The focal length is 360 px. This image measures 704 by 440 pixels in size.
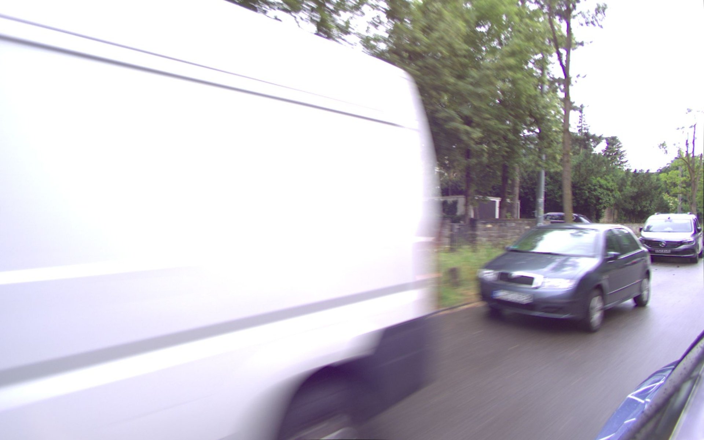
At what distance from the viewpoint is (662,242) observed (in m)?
13.6

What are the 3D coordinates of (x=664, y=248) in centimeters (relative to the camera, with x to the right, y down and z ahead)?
(1174, 117, 1345)

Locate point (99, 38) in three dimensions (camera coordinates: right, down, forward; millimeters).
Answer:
(-849, -585, 1249)

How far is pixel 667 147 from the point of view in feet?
118

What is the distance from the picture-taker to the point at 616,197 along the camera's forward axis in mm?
28198

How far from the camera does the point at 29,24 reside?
113cm

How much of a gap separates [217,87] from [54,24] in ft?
1.67

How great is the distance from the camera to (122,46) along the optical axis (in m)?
1.29

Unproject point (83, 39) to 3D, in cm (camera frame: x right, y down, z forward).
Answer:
(-88, -56, 121)

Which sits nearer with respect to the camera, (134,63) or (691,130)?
(134,63)

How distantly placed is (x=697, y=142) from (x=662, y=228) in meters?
31.3

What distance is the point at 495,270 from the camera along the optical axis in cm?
571

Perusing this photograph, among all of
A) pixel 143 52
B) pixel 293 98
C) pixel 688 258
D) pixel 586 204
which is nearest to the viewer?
pixel 143 52

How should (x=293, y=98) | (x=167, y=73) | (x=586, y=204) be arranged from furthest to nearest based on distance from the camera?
1. (x=586, y=204)
2. (x=293, y=98)
3. (x=167, y=73)

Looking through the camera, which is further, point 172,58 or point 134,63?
point 172,58

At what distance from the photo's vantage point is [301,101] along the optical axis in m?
1.57

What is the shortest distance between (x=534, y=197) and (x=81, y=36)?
2963 cm

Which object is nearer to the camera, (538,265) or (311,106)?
(311,106)

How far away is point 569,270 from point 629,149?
269 feet

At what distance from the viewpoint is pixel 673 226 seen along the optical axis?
14.3 m

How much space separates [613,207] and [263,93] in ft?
112

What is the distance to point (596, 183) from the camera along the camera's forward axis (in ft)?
80.0

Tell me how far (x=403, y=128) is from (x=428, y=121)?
31cm
